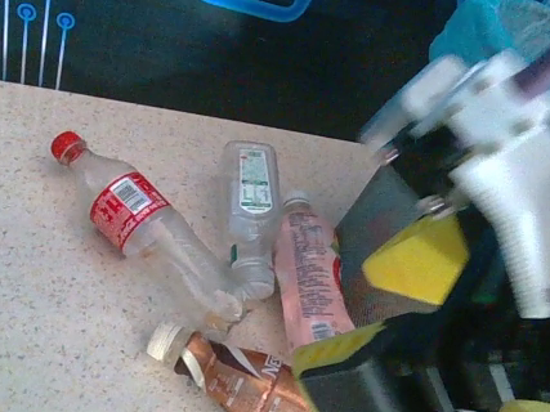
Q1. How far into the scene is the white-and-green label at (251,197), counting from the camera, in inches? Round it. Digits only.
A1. 19

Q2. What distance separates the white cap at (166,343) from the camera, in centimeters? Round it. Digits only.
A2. 38

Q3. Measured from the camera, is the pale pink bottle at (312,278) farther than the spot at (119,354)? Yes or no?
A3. Yes.

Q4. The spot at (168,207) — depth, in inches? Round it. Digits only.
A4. 17

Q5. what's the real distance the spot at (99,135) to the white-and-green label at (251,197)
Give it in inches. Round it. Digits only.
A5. 7

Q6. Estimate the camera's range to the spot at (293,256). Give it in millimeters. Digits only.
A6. 474

